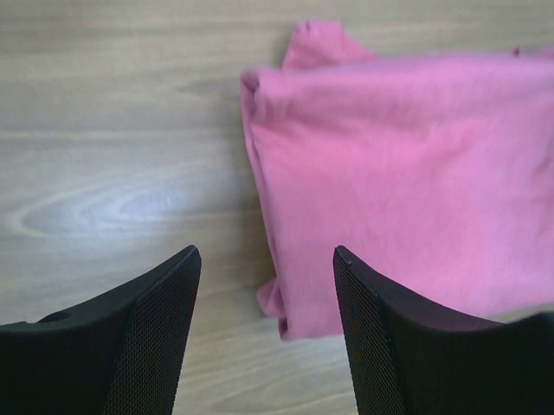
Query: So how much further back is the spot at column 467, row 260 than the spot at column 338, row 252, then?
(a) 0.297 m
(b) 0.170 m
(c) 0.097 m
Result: c
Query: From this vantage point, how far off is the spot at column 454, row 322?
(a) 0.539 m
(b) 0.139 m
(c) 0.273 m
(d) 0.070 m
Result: d
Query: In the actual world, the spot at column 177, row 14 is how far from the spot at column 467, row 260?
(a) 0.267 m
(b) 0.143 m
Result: a
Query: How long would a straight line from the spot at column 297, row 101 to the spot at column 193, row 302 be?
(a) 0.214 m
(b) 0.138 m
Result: b
